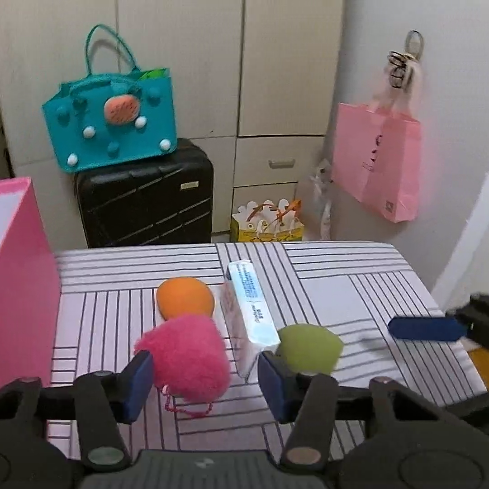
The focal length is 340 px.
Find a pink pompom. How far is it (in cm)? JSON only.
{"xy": [187, 358], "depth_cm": 20.6}
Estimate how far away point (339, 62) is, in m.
0.894
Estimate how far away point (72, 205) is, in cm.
99.8
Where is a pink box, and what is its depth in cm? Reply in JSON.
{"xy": [9, 290], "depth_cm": 16.6}
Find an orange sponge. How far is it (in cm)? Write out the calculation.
Position in the image: (184, 296)
Edges: (156, 299), (213, 295)
Size in the image = √((213 − 156)² + (299 − 295)²) = 57 px
Real size ≈ 4.3 cm
Depth = focal length × real size / size in the image = 340 × 4.3 / 57 = 25.6 cm
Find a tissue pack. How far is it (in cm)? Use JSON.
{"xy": [251, 317], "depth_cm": 22.0}
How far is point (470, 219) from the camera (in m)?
0.554
